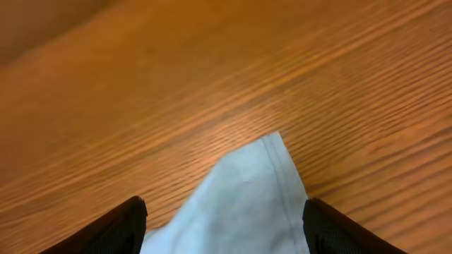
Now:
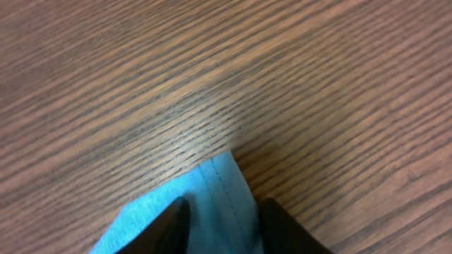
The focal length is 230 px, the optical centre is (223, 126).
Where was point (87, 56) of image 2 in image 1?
[200, 75]
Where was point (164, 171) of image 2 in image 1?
[241, 137]
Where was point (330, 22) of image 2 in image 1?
[337, 59]
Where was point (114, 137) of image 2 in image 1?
[214, 118]
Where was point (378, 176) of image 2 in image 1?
[358, 146]
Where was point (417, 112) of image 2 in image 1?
[385, 112]
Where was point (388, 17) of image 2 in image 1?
[373, 56]
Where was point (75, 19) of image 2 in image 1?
[193, 54]
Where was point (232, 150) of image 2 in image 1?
[277, 128]
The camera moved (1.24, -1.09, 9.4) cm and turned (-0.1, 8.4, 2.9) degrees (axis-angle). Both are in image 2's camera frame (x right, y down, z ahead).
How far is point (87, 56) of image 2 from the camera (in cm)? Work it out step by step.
Same point in image 1: (200, 75)
Lens distortion: small
Without the rotation = (200, 75) rotated by (0.1, -8.4, -2.9) degrees = (163, 75)
Parallax in x = 163 − 87 = 76 px
Pixels from centre = 163 − 223 = -60 px
Depth = (focal length × move right − pixels from centre × move ahead) / parallax = (230 × 1.24 − (-60) × 9.4) / 76 = (285.2 − (-564)) / 76 = 849.2 / 76 = 11.2 cm
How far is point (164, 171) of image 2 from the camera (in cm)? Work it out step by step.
Same point in image 1: (241, 137)
Lens distortion: small
Without the rotation = (241, 137) rotated by (0.1, -8.4, -2.9) degrees = (208, 137)
Parallax in x = 208 − 164 = 44 px
Pixels from centre = 208 − 223 = -15 px
Depth = (focal length × move right − pixels from centre × move ahead) / parallax = (230 × 1.24 − (-15) × 9.4) / 44 = (285.2 − (-141)) / 44 = 426.2 / 44 = 9.7 cm
